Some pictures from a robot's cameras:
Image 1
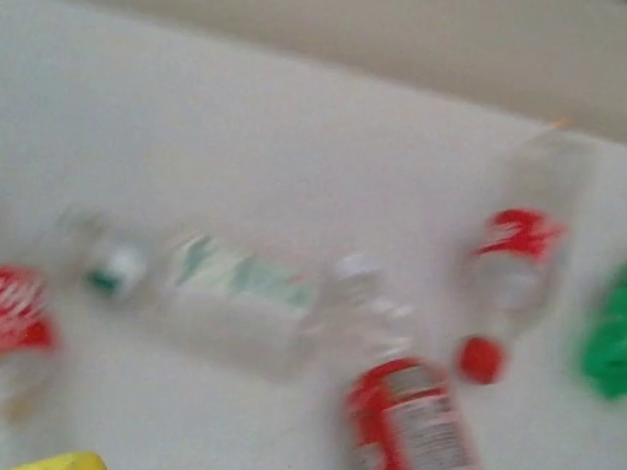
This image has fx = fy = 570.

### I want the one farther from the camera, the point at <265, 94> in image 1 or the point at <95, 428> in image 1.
point at <265, 94> in image 1

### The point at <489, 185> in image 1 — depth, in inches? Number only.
19.1

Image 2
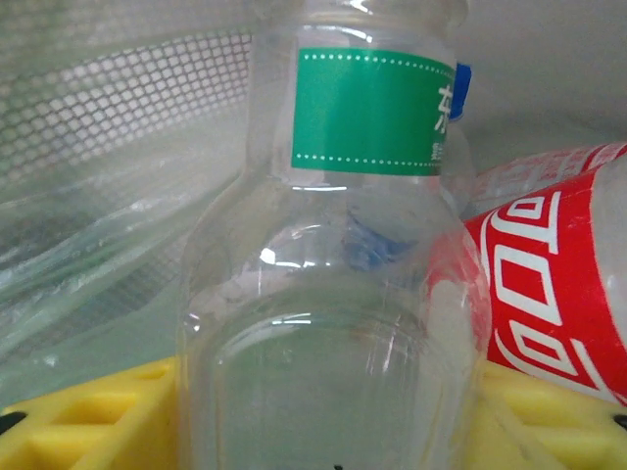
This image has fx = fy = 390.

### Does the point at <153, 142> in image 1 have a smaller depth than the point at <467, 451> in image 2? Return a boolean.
false

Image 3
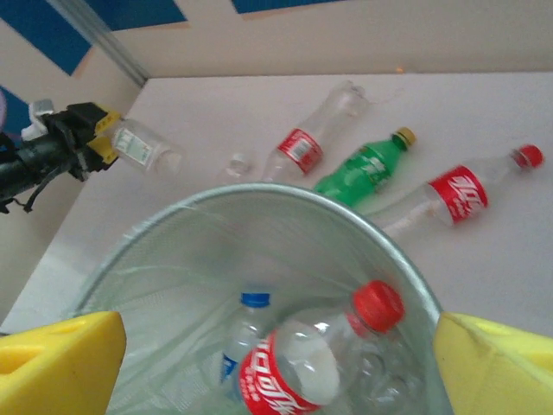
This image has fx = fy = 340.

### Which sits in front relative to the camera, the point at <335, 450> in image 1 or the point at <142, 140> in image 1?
point at <335, 450> in image 1

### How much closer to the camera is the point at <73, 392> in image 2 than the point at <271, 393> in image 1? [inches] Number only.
10.8

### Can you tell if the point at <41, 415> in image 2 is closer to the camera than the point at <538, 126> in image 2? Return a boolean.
true

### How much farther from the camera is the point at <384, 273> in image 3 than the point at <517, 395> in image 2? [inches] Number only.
5.4

